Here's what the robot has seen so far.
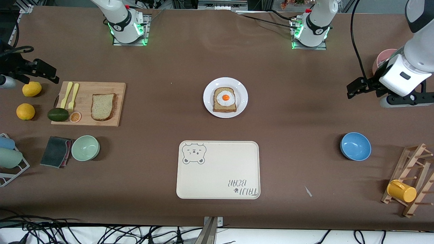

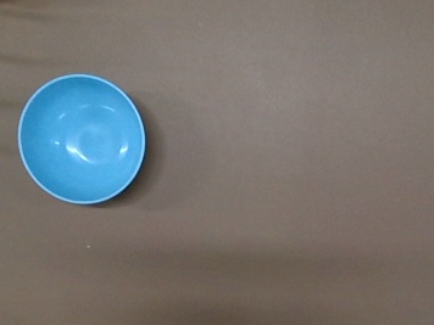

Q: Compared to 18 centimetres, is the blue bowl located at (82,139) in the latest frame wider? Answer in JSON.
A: {"value": false}
